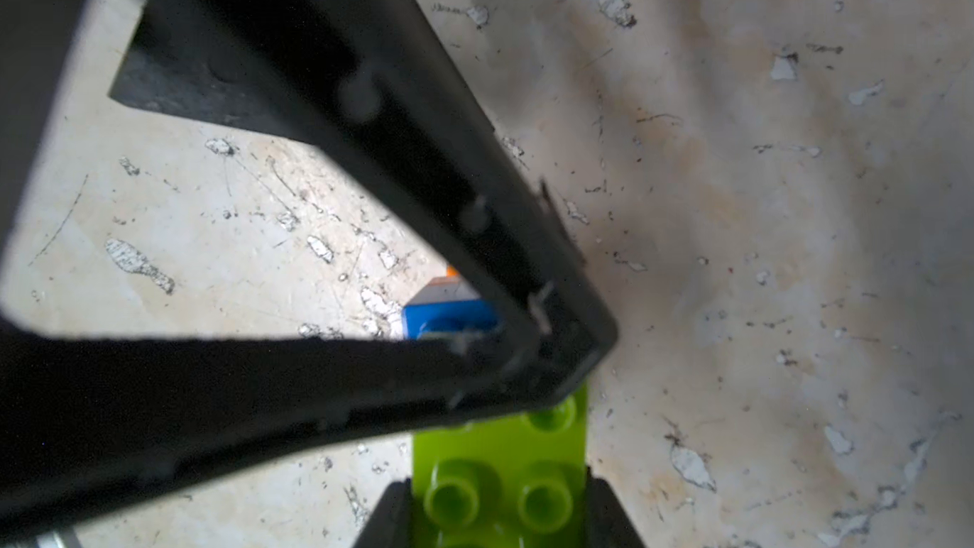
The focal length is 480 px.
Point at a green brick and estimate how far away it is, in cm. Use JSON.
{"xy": [497, 483], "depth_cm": 8.1}
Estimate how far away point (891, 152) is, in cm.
14.1
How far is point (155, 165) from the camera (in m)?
0.16
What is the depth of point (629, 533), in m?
0.08
